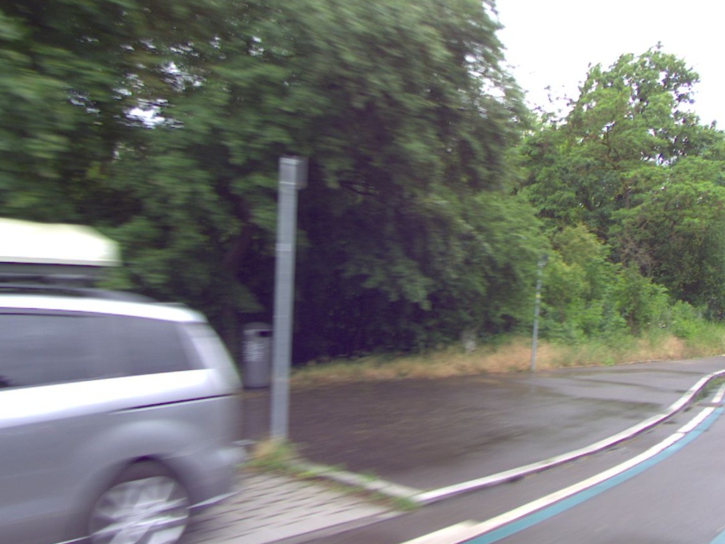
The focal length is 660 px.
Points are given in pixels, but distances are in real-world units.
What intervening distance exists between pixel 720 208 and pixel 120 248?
2368cm

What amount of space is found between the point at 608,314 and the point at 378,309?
29.1 feet

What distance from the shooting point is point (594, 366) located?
17.0 meters

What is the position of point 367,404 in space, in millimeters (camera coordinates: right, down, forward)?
(68, 1814, 9347)

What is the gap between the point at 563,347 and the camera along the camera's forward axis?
17295mm

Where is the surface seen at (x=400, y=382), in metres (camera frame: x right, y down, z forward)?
(0.69, 1.91, 11.82)

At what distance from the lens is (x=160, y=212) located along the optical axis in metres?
9.42

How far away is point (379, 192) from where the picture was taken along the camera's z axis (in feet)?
38.9

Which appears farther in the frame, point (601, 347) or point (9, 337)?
point (601, 347)

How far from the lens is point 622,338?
65.2 ft

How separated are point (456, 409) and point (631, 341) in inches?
504

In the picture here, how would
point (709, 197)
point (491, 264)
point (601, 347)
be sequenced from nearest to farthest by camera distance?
point (491, 264) → point (601, 347) → point (709, 197)

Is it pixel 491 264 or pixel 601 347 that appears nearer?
pixel 491 264

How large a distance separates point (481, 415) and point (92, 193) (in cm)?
879

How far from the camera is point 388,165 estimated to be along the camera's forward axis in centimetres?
1018

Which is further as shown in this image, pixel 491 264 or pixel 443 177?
pixel 491 264

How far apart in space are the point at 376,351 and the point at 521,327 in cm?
499

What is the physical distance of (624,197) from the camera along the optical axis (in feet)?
114

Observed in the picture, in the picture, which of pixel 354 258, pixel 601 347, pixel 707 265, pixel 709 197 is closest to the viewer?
pixel 354 258

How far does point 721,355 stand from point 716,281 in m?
8.61

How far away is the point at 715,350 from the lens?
930 inches

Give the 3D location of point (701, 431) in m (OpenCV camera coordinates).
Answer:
(4.26, 1.93, 8.37)

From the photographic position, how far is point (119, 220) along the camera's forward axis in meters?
10.5
